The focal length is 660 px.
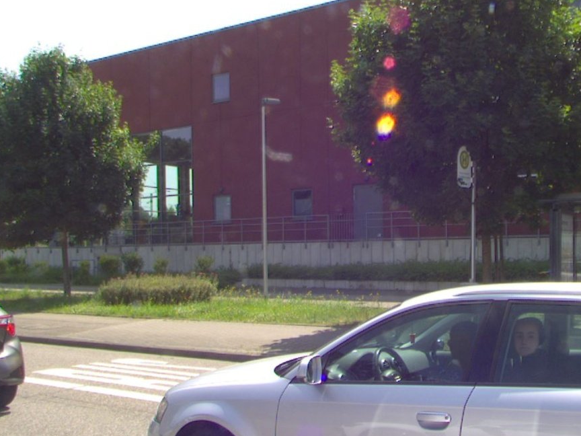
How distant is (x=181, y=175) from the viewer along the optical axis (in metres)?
50.5

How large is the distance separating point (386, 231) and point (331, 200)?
3137mm

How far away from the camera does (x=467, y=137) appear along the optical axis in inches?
468

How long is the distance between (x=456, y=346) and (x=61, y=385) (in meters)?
6.76

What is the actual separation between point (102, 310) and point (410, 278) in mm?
11172

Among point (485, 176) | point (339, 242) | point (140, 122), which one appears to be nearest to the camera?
point (485, 176)

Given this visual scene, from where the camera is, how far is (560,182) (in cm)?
1238

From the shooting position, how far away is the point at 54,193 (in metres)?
21.5

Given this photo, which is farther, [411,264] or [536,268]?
[411,264]

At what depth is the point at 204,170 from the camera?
112 ft

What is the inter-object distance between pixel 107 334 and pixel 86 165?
9.05m

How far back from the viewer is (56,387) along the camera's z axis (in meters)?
8.55

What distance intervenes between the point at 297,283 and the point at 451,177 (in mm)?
14656

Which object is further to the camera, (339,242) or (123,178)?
(339,242)

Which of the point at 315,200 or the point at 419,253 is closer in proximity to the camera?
the point at 419,253

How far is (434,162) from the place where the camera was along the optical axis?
12522mm

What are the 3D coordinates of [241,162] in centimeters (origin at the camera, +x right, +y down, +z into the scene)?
(-233, -259, 3283)

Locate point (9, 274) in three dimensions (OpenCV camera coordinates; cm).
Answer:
(-1502, 297, 3666)

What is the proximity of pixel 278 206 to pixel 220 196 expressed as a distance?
146 inches

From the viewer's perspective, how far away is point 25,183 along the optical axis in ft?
71.0

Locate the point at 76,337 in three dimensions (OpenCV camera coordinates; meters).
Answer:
(-4.39, 2.38, 13.87)

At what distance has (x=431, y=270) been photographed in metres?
23.7

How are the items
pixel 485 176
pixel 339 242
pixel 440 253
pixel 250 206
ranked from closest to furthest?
pixel 485 176, pixel 440 253, pixel 339 242, pixel 250 206
